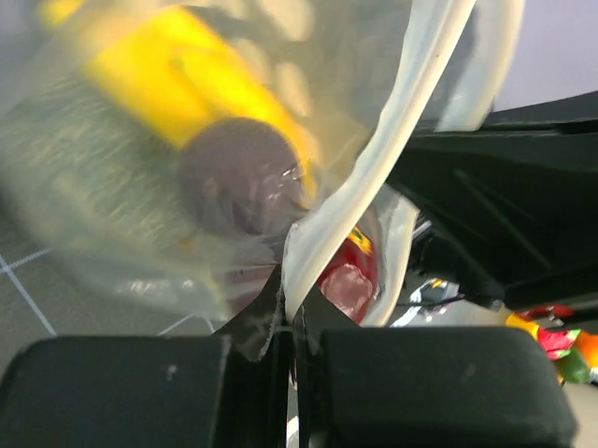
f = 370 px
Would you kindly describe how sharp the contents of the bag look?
They look soft and blurred through the cloudy plastic.
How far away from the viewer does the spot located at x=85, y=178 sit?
24.5 cm
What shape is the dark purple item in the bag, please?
Roughly round
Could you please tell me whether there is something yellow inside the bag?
Yes, there is.
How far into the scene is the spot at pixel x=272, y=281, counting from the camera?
11.9 cm
